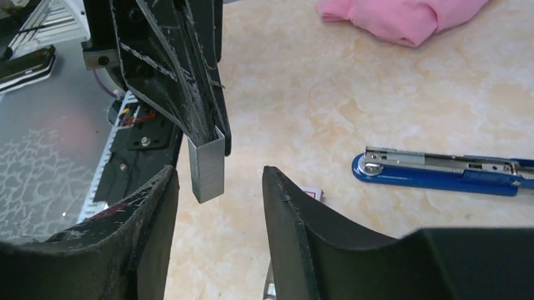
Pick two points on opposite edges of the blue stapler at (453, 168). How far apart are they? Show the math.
Real size ≈ 3.6 cm
Edges: (452, 190), (455, 155)
Size in the image = √((455 - 452)² + (190 - 155)²) = 35 px
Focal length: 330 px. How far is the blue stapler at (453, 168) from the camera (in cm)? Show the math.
Depth = focal length · real size / size in the image = 330 · 3.6 / 35 = 33.9 cm
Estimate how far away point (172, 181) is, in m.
0.127
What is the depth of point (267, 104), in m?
0.489
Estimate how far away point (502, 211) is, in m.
0.314
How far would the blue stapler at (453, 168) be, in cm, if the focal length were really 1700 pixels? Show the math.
Depth = focal length · real size / size in the image = 1700 · 3.6 / 35 = 174.9 cm
